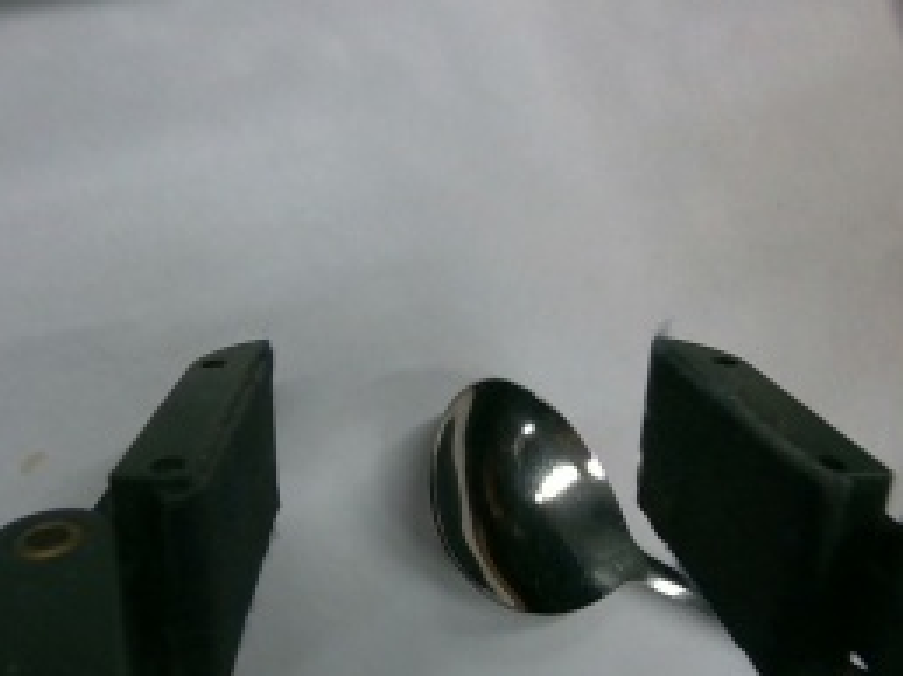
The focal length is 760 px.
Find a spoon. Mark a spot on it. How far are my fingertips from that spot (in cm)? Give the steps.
Where the fingertips would meet: at (463, 394), depth ≈ 11.4 cm
Spoon: at (526, 499), depth ≈ 11.9 cm
Ahead = object depth - fingertip depth = 11.9 - 11.4 = 0.5 cm
Right of the fingertips ≈ 1.0 cm
Down from the fingertips ≈ 1.7 cm
Distance = √(ahead² + right² + down²) = √(0.5² + 1.0² + 1.7²) = 2.0 cm
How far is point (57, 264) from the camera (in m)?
0.11
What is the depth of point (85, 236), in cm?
11.4
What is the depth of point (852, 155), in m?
0.21
